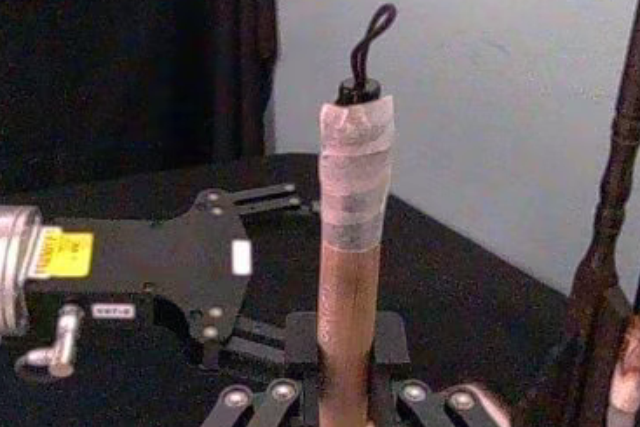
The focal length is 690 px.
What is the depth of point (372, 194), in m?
0.125
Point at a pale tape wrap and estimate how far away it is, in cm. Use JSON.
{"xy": [356, 131], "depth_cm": 11.7}
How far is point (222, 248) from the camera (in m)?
0.314
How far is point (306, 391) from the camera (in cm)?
13.7
